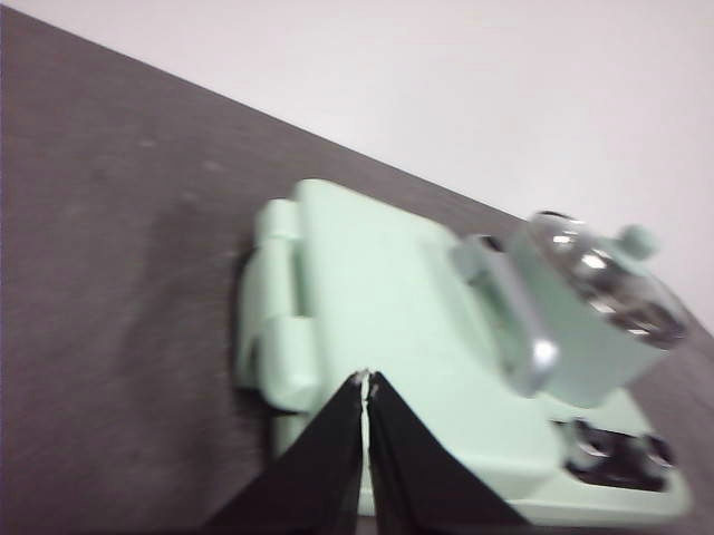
How far away does the spot at 418,281 sit from the point where this was shot?
1) 37.9 centimetres
2) 58.3 centimetres
1
How far away does the spot at 85,275 sit from the point where this was shot?
1) 8.2 centimetres
2) 13.2 centimetres
3) 34.3 centimetres
4) 21.3 centimetres
3
How far away does the spot at 283,188 sit from the point where this was shot?
1) 57.1 centimetres
2) 85.3 centimetres
3) 38.1 centimetres
4) 127.6 centimetres
1
How far away does the spot at 556,507 sit from the point where this was shot?
1) 4.1 centimetres
2) 32.4 centimetres
3) 8.1 centimetres
4) 16.3 centimetres
2
How far away does the spot at 409,250 sit from the point where this was shot?
1) 20.9 centimetres
2) 41.0 centimetres
2
How far away does the spot at 262,381 sit from the point where this was shot?
1) 13.5 centimetres
2) 27.7 centimetres
2
How far apart are the spot at 418,281 and the spot at 262,381 in real space, point to point?
1) 14.9 centimetres
2) 3.2 centimetres
3) 7.0 centimetres
4) 32.0 centimetres
1
Guess how far the spot at 594,33 is from the lens.
1) 128.6 centimetres
2) 72.0 centimetres
3) 229.7 centimetres
2
